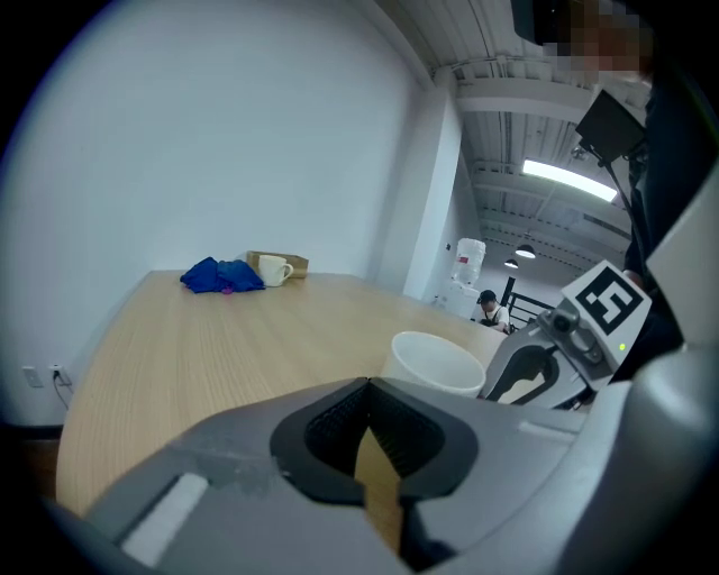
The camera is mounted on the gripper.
[request] What distance is the spot at pixel x=461, y=349 from the camera at? In mm, please.
[reply] approx. 162 mm
[request] Guess how far the spot at pixel x=410, y=201 is from the lens. In mm, please.
[reply] approx. 1128 mm
[request] Point to the small cardboard box.
[reply] x=300, y=267
[request] Calculate the distance from the crumpled blue cloth near x=219, y=275 to the spot at pixel x=394, y=222. In mm, please.
[reply] approx. 1136 mm
